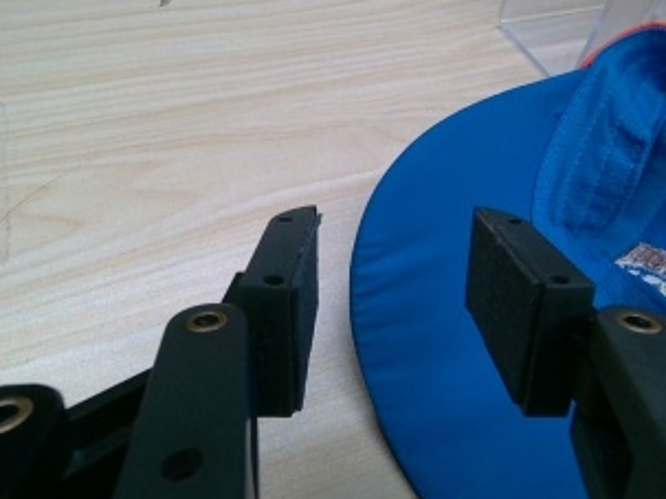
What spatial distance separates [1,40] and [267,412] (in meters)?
0.25

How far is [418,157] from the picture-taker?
0.14 meters

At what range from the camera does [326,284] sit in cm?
16.6

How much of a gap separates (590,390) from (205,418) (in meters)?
0.06

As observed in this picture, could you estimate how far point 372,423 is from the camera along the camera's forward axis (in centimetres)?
14.1

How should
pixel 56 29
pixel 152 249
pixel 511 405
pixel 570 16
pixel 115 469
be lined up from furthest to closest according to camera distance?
pixel 570 16
pixel 56 29
pixel 152 249
pixel 511 405
pixel 115 469

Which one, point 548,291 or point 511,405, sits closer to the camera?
point 548,291

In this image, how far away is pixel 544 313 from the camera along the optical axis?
0.08 meters

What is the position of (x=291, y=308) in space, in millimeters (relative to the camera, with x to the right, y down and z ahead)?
(-7, 10, 81)

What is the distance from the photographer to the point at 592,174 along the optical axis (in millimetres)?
158

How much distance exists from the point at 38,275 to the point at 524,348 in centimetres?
15.7

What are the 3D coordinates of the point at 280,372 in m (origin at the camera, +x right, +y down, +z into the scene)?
(-0.009, 0.021, 0.083)

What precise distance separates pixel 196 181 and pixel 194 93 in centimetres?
5.4

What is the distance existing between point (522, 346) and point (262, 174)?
0.14 meters

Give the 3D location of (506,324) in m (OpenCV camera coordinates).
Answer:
(0.032, 0.014, 0.087)

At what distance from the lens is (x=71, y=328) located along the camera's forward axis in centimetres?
15.5

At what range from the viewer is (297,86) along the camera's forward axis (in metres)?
0.23

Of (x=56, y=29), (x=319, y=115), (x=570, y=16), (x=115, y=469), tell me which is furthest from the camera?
(x=570, y=16)

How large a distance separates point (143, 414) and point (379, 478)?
0.09 metres

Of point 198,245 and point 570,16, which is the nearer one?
point 198,245

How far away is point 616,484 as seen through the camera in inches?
2.44

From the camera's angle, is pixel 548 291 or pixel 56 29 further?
pixel 56 29

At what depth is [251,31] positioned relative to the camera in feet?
0.82
